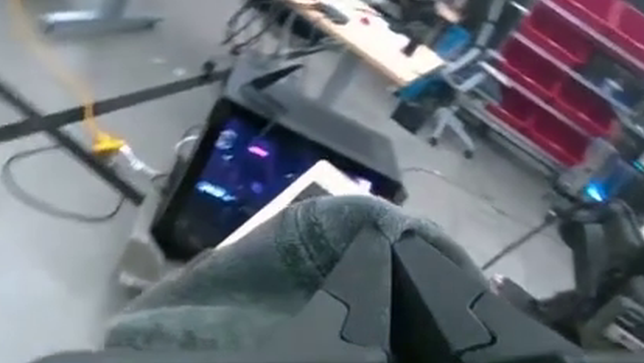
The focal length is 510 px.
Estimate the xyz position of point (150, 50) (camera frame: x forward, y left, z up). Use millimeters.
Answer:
(2657, 898, 686)

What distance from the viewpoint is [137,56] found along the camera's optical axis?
2.536m

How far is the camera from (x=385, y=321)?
0.223ft

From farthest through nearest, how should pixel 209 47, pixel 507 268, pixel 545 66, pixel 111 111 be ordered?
1. pixel 545 66
2. pixel 209 47
3. pixel 507 268
4. pixel 111 111

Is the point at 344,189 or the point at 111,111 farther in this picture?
the point at 111,111

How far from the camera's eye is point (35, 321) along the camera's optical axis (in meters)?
1.275

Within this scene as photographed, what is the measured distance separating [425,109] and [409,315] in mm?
1921

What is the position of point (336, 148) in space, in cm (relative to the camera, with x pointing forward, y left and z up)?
(127.8, -3.9, 8.3)

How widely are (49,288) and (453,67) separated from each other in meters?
3.022

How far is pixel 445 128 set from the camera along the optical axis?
3997 millimetres

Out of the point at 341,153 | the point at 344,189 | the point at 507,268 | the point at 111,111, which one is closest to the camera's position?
the point at 344,189

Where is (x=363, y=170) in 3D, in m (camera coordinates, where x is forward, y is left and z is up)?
(1.303, -0.108, 0.029)

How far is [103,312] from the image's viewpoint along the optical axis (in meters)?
1.388

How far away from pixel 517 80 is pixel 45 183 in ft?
11.439

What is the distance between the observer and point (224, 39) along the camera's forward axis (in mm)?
3266

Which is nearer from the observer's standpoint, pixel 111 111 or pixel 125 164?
pixel 125 164

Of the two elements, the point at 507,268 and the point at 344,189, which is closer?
the point at 344,189

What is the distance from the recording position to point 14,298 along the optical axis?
4.240ft

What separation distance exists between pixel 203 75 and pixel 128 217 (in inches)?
49.57

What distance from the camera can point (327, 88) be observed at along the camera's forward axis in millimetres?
2188

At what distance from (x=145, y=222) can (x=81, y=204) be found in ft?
1.099

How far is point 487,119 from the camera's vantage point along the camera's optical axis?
4019mm

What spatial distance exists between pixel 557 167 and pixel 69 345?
3906 mm
